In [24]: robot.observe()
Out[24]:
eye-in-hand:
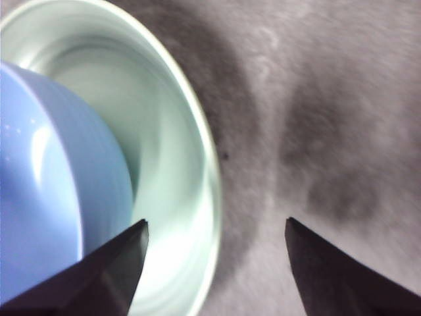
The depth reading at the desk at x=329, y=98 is 12 cm.
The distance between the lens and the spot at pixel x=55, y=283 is 8 cm.
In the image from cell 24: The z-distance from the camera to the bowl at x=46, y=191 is 20 cm.
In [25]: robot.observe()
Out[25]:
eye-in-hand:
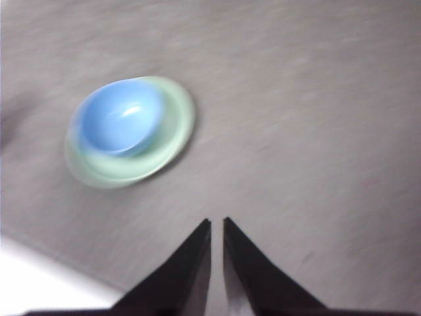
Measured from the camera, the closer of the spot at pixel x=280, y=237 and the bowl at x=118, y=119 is the spot at pixel x=280, y=237.
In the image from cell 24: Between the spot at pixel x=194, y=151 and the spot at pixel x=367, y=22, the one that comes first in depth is the spot at pixel x=367, y=22.
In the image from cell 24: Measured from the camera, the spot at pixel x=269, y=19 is 13 cm away.
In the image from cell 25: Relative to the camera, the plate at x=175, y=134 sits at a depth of 49 cm.
